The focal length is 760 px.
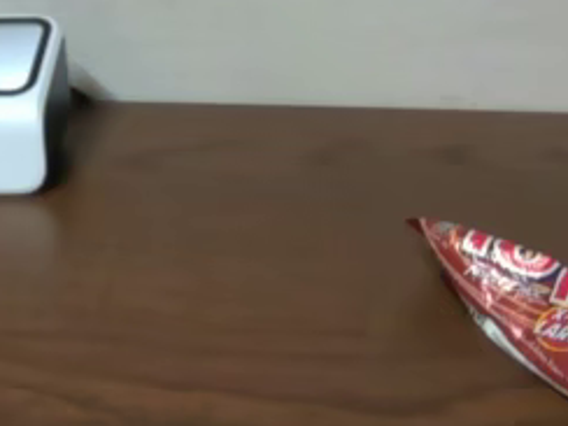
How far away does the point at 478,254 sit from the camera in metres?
0.382

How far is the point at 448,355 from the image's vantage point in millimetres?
365

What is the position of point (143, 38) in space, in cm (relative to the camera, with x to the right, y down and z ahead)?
(-11.3, -13.9, 59.3)

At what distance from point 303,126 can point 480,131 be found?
0.131 m

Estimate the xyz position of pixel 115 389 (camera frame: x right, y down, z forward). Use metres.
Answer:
(-0.077, 0.080, 0.337)

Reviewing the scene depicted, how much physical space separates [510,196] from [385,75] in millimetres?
155

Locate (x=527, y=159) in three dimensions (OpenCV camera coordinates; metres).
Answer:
(0.167, -0.037, 0.542)

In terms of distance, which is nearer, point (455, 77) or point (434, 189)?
point (434, 189)

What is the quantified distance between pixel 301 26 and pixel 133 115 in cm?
14.9

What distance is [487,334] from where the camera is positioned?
37.6cm

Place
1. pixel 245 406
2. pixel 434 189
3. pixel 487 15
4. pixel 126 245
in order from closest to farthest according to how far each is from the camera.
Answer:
pixel 245 406
pixel 126 245
pixel 434 189
pixel 487 15

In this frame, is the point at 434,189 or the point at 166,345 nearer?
the point at 166,345

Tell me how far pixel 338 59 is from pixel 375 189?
139 millimetres

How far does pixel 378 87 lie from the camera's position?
0.604 m

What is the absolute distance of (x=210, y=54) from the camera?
597mm

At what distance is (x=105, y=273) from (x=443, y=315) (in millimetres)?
182

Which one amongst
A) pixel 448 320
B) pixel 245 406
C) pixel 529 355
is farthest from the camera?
pixel 448 320

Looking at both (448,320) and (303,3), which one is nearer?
(448,320)

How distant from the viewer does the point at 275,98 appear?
613mm

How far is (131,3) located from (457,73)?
25.7cm

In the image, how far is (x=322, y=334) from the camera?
37.6 centimetres

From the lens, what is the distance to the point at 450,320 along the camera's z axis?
38.8 centimetres

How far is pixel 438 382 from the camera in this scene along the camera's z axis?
1.146 feet
